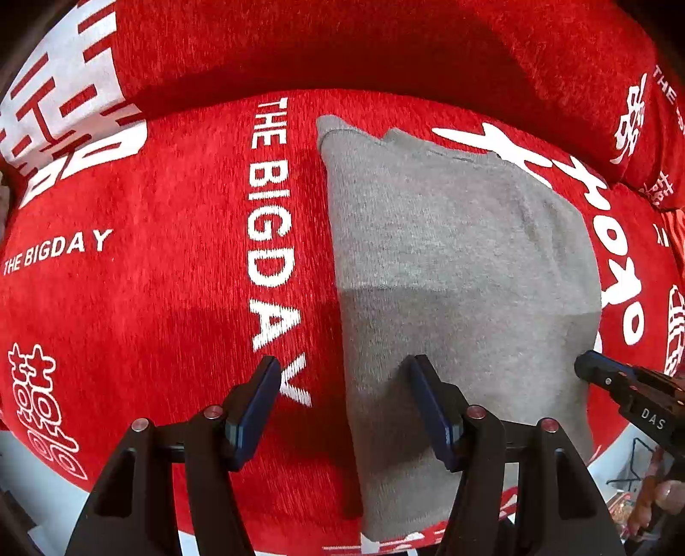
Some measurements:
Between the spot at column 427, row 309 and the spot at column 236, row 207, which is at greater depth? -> the spot at column 236, row 207
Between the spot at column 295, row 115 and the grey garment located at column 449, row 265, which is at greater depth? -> the spot at column 295, row 115
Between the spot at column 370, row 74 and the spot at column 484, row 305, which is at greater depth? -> the spot at column 370, row 74
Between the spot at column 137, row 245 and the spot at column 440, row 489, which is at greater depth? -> the spot at column 137, row 245
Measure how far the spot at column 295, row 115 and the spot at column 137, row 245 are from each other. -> approx. 0.210 meters
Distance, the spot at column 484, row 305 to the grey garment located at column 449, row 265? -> approx. 0.031 meters
